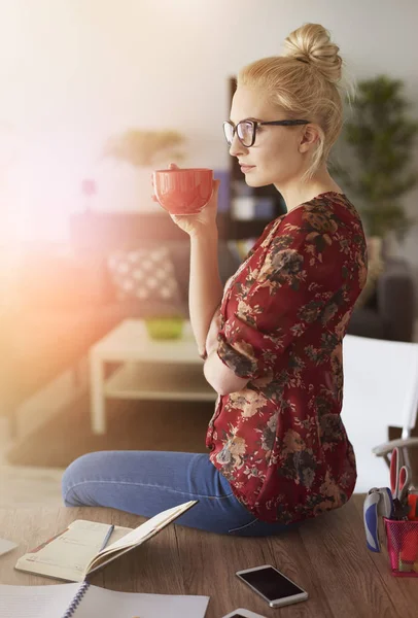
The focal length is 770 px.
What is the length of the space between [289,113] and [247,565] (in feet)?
2.41

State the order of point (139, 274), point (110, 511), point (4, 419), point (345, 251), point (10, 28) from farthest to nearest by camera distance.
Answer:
point (10, 28)
point (139, 274)
point (4, 419)
point (110, 511)
point (345, 251)

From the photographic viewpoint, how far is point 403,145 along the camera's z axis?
620cm

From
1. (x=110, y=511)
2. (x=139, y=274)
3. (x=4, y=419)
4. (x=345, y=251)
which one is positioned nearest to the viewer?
(x=345, y=251)

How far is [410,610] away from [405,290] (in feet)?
10.5

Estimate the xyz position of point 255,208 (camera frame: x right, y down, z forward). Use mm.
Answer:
(365, -781, 5953)

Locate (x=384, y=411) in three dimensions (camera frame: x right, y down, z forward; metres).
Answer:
(0.45, 0.27, 1.98)

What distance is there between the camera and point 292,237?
3.76 ft

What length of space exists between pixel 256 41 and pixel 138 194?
1563 mm

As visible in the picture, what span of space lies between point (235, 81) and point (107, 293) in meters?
3.54

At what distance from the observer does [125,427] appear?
353 centimetres

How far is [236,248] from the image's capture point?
505 cm

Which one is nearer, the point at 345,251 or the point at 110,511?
the point at 345,251

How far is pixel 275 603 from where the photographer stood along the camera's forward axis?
42.9 inches

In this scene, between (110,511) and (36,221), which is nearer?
(110,511)

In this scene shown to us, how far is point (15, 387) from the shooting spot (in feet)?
11.3

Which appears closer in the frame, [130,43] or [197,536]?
[197,536]

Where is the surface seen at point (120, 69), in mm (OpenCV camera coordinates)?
(-714, -1942, 6207)

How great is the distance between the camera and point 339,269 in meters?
1.16

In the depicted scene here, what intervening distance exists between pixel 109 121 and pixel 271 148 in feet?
17.2

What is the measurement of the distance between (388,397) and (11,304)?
2.56m

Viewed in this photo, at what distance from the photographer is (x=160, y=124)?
6.25 meters

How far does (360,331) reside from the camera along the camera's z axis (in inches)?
164
